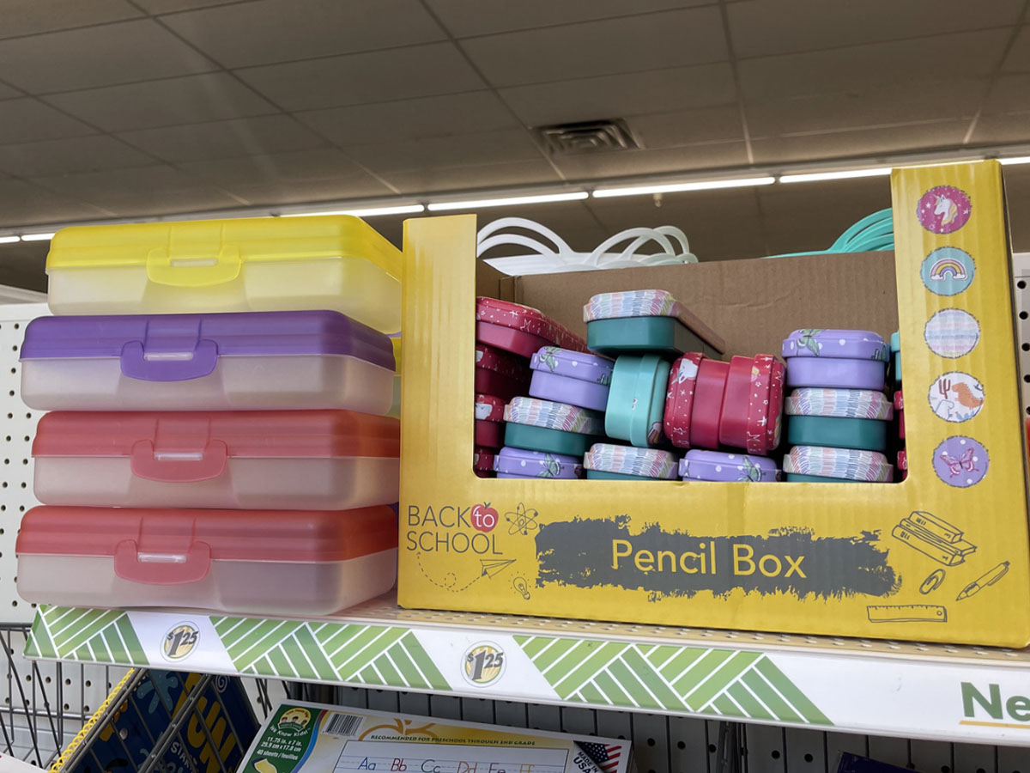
Q: Is the coral plastic pencil box located at <207, 558> in excess of 30 cm from the lens?
A: Yes.
Q: Is the spot at pixel <793, 608> more distant from the camera than 25 cm?
A: Yes.
Q: what is distance of the spot at pixel <699, 417> to the camera
Give it in cm. No need to be exact.
A: 66
Q: Find the depth of the spot at pixel <330, 650>. Give it in cm. No need to be exact.
A: 66
Q: Would you say the spot at pixel <124, 513> sits under 50 cm away from the camera?
A: No.
